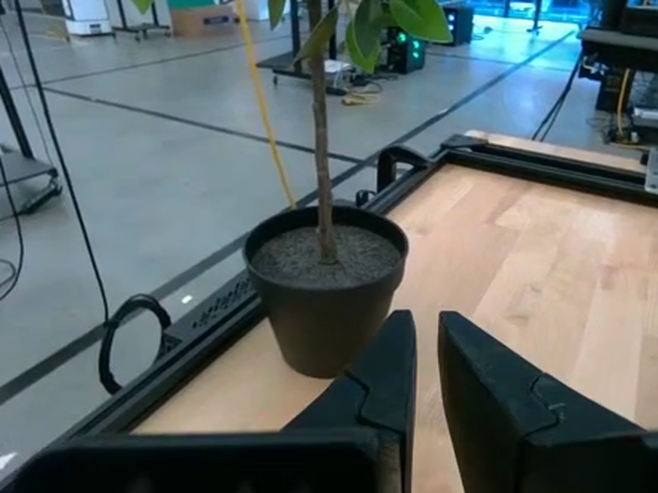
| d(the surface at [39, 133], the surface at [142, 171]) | 0.86m. |
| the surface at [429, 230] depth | 0.56m. |
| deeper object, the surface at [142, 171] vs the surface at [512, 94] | The surface at [512, 94]. |
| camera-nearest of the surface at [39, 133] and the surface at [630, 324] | The surface at [630, 324]. |
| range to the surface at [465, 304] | 0.45m. |
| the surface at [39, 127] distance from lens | 3.22m. |
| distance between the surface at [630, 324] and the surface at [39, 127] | 3.58m. |
